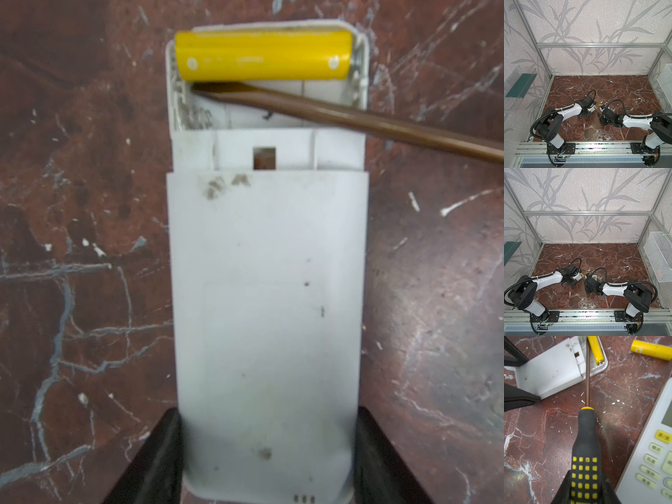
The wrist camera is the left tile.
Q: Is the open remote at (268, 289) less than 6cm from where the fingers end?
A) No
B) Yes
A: B)
